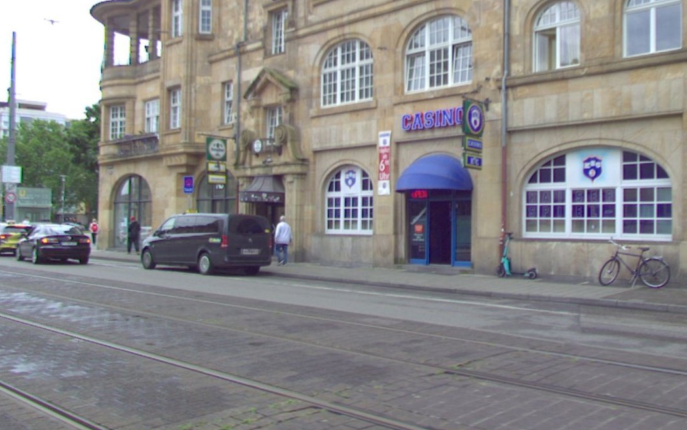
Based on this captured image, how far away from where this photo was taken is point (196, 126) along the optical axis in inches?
1141

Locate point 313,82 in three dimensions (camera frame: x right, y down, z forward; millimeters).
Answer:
(-1105, -4741, 24139)

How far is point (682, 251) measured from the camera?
47.8 ft

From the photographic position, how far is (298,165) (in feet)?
78.8

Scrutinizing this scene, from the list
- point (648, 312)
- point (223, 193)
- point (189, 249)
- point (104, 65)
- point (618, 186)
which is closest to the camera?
point (648, 312)

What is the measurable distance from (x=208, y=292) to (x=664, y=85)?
38.0ft

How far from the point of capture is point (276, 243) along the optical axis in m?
22.8

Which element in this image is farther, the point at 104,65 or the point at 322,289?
the point at 104,65

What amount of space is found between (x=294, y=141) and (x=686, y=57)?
13.9 meters

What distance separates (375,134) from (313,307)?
10.7 metres

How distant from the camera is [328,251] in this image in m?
23.2

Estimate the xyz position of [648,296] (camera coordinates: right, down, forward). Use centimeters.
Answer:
(661, 172, 1368)

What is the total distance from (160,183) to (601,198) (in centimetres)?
2107

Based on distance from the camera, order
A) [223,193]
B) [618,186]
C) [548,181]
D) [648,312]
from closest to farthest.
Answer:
[648,312] → [618,186] → [548,181] → [223,193]

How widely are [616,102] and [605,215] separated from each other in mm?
2845

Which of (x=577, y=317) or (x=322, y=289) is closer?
(x=577, y=317)

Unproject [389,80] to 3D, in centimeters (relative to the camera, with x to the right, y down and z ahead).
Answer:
(153, -429, 2130)

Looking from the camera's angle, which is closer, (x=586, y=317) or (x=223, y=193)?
(x=586, y=317)

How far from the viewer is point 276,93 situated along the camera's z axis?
25417mm

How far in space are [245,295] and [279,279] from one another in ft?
20.0

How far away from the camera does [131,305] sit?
11.2 meters

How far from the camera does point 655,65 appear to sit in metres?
15.0

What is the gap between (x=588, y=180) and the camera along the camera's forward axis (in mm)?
16688
